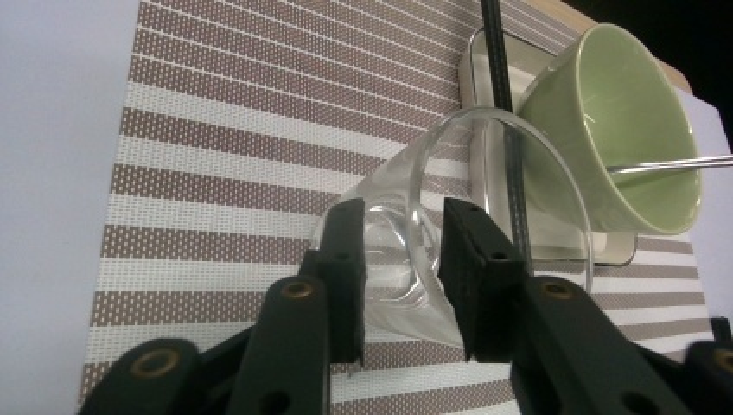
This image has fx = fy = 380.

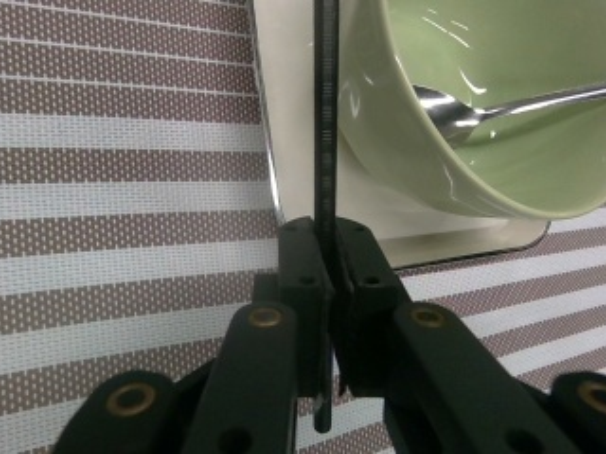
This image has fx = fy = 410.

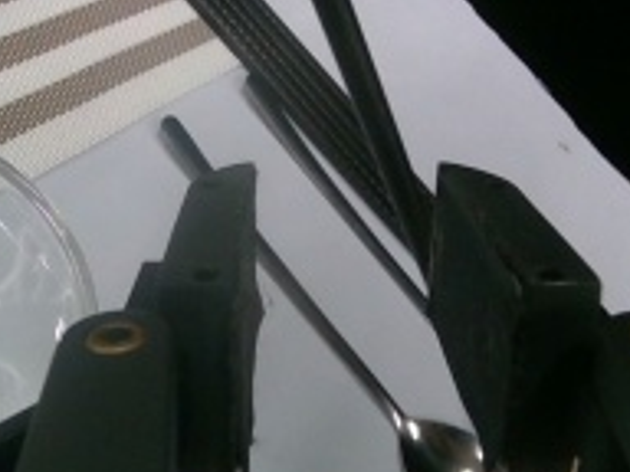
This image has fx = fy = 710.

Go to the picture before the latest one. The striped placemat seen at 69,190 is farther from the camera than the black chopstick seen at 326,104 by 36 mm.
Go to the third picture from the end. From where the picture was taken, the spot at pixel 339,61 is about 197 mm away.
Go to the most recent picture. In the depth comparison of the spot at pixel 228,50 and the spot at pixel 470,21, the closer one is the spot at pixel 228,50.
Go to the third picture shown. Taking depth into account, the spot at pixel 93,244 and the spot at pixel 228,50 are 107 mm apart.
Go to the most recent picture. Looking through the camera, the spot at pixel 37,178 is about 217 mm away.
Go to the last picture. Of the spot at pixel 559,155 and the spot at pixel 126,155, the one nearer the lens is the spot at pixel 126,155.
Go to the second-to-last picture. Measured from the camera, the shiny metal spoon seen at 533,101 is 167 mm away.
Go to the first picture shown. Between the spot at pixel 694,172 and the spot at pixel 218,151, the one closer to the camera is the spot at pixel 218,151.
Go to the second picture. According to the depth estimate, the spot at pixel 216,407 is 52 mm from the camera.
